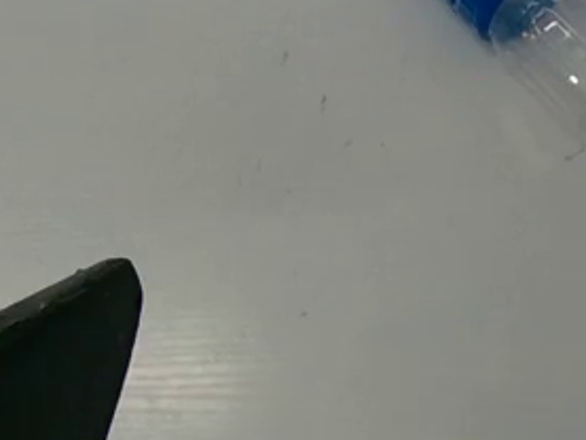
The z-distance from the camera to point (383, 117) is 474 mm.
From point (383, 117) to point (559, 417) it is 191 mm.
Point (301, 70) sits 486 mm from the camera.
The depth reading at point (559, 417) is 426 mm.
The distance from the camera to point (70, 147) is 493 mm.
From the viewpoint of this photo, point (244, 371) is 453 mm away.
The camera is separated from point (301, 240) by 464 mm.
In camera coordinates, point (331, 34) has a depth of 489 mm.
